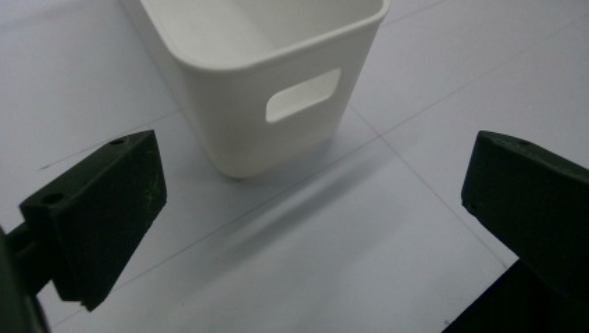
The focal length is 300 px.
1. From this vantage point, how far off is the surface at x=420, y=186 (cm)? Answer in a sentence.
In camera coordinates, the surface at x=420, y=186 has a depth of 19.3cm.
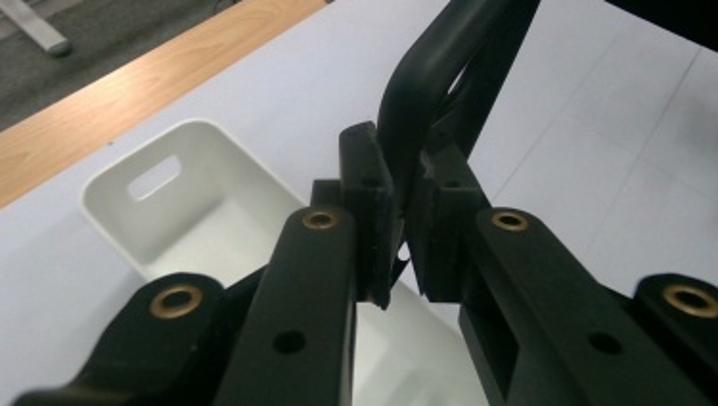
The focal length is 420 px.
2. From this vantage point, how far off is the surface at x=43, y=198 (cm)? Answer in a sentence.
In camera coordinates, the surface at x=43, y=198 has a depth of 34.6cm.
